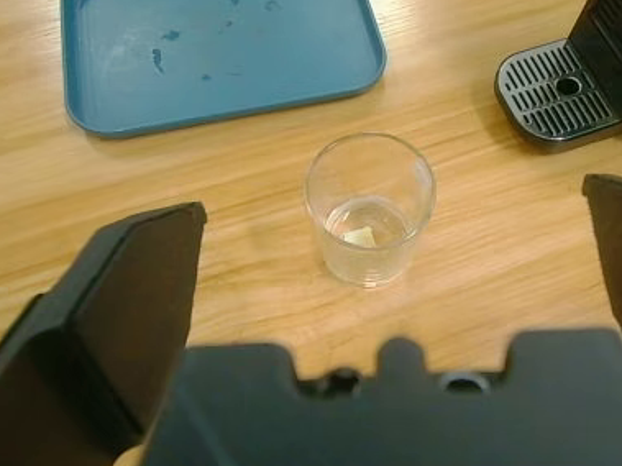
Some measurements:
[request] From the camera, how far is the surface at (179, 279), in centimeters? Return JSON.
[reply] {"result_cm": 11.1}
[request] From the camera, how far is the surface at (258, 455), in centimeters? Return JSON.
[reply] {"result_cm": 4.9}
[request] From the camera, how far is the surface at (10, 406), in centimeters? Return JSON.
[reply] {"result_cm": 7.2}
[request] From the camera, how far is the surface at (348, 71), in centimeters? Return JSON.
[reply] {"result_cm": 39.1}
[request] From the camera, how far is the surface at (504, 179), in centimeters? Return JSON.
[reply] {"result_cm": 34.8}
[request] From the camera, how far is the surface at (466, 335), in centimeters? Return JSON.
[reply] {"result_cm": 30.7}
